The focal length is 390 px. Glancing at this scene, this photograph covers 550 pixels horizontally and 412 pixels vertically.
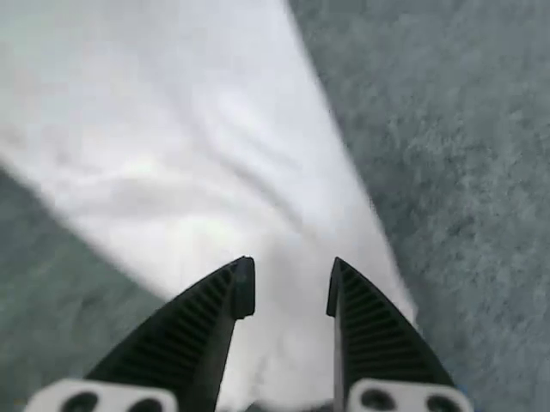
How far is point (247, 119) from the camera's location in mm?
183

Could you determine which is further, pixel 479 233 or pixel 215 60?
pixel 479 233

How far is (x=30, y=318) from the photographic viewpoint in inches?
6.90

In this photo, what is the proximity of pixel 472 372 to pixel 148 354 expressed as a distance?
0.243m

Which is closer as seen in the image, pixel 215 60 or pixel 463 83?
pixel 215 60

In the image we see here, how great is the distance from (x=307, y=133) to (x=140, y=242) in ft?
0.313

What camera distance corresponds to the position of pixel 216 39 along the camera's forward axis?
0.566 ft

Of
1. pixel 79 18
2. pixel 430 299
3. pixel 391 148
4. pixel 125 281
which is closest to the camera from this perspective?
pixel 79 18

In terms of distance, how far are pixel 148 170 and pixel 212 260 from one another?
0.175ft

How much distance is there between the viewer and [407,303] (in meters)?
0.231

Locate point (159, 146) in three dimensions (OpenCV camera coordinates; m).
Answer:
(-0.056, -0.027, 0.174)

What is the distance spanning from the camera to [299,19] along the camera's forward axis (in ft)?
0.596

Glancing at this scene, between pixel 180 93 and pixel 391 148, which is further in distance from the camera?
pixel 391 148

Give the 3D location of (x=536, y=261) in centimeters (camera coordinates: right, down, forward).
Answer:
(16.4, 3.6, 25.2)

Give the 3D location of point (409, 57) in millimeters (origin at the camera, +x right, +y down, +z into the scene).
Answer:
(65, -77, 201)

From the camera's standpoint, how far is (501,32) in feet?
0.705

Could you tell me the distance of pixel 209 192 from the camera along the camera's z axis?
185 mm

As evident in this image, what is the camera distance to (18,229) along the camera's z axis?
0.543ft

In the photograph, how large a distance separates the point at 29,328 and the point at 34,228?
1.86 inches

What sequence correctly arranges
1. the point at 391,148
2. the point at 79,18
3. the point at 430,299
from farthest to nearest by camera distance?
the point at 430,299
the point at 391,148
the point at 79,18

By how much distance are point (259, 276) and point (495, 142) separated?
0.156 metres

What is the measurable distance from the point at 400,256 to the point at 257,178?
96 millimetres

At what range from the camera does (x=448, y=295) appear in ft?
0.781
